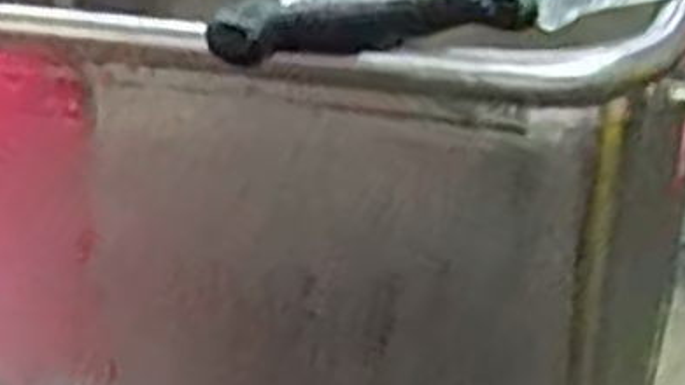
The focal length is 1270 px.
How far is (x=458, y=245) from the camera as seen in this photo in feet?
1.94

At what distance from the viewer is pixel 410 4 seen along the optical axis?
51.7cm

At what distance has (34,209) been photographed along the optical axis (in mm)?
1320

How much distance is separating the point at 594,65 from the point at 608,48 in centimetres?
1.2

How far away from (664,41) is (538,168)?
0.07m

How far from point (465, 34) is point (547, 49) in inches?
1.27

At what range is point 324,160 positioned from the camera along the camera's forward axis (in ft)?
1.89

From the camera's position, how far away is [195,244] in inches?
26.20

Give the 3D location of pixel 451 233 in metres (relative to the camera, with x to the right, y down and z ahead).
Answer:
(0.049, 0.019, 0.585)

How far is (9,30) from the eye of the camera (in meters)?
0.56

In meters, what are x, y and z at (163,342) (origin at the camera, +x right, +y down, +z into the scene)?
(-0.102, 0.086, 0.721)

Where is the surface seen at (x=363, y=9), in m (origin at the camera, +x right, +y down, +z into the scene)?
(0.008, -0.071, 0.507)

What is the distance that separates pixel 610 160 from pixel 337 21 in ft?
0.41

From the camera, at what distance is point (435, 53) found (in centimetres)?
51.1

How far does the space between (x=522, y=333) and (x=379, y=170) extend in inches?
4.51

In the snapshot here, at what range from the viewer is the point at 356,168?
573mm

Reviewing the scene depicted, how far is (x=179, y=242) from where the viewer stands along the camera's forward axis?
0.67m

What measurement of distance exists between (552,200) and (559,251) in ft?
0.10
